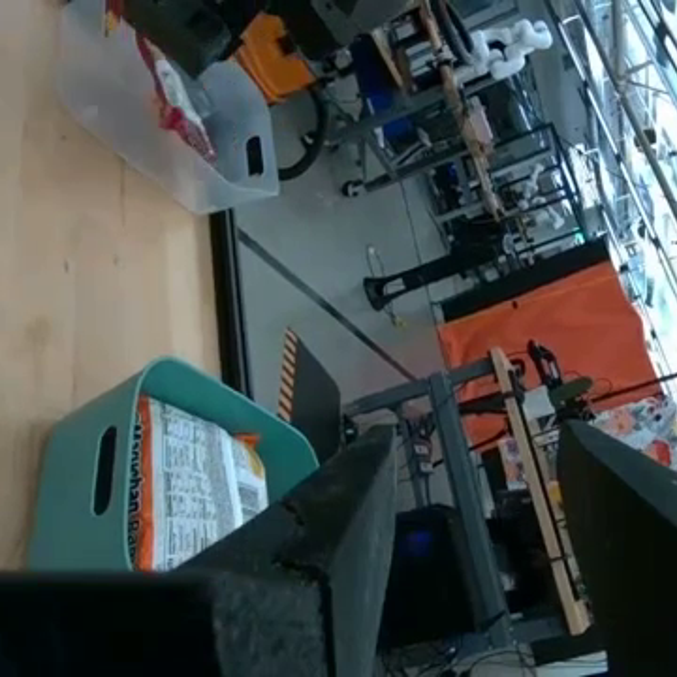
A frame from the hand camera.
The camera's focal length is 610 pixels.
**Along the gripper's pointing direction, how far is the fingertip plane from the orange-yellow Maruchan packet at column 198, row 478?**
21.8 centimetres

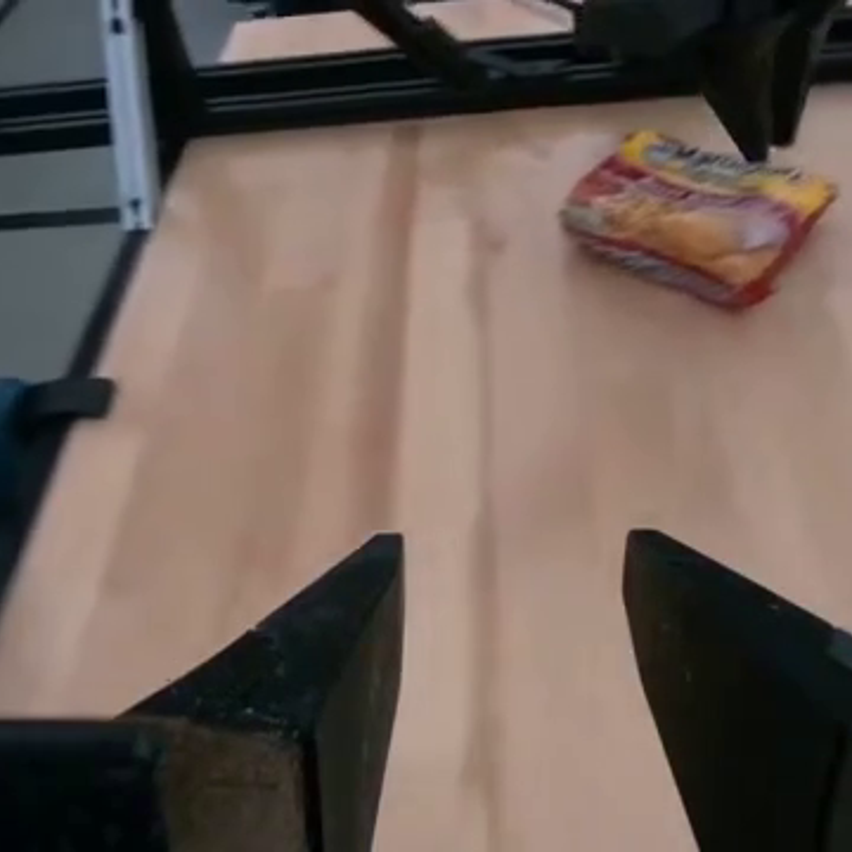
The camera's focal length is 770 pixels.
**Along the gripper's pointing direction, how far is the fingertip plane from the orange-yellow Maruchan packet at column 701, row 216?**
32.9 centimetres

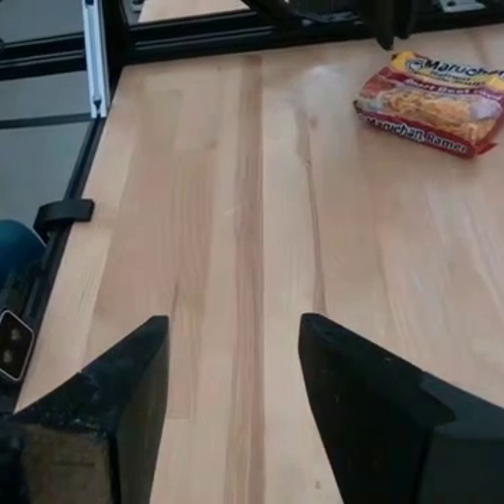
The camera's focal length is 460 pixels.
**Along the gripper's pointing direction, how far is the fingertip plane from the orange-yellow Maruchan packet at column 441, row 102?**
32.1 centimetres

